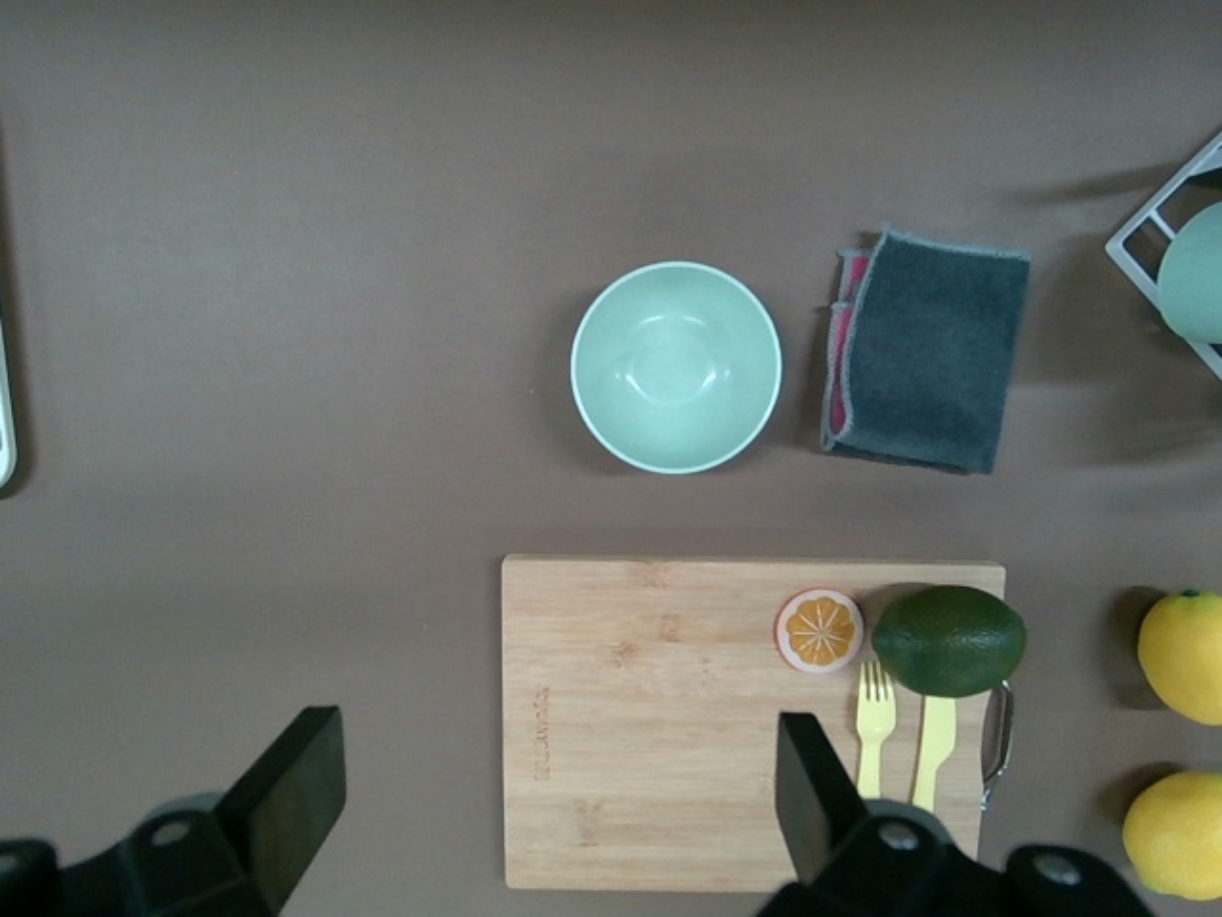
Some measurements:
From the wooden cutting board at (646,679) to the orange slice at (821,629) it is twelve centimetres.
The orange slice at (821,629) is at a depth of forty-eight centimetres.
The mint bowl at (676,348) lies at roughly forty-six centimetres from the camera.
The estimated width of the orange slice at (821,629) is six centimetres.
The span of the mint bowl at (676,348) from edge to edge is twelve centimetres.
